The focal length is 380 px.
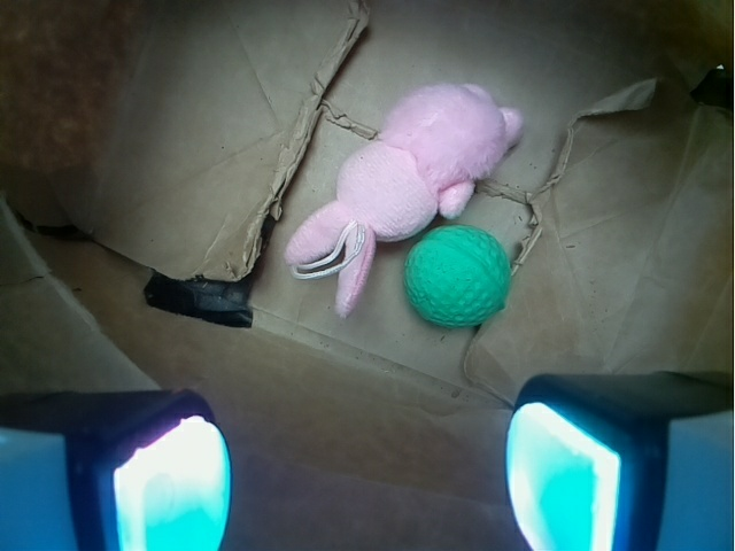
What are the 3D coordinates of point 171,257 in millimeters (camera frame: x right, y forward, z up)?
(-79, 166, 10)

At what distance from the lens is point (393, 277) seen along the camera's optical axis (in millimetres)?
165

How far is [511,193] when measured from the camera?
0.520 feet

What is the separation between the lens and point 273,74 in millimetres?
161

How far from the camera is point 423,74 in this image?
157 millimetres

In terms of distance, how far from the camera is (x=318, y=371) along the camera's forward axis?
0.530ft

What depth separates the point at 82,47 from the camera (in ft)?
0.49

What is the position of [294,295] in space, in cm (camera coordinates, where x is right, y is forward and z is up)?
(-2.4, 16.9, -0.7)

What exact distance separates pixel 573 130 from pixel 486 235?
6.0 cm

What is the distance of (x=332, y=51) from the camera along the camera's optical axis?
0.516 ft

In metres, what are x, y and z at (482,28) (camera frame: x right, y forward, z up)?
(0.056, 0.153, 0.107)

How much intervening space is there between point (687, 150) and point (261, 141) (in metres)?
0.18

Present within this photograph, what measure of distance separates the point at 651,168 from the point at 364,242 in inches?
4.96

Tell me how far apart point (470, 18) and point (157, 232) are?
164mm

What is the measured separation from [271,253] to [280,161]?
0.04m

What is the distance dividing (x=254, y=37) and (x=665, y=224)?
193 millimetres

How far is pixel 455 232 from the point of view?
136 mm

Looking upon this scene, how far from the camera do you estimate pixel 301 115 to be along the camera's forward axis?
15.7 cm
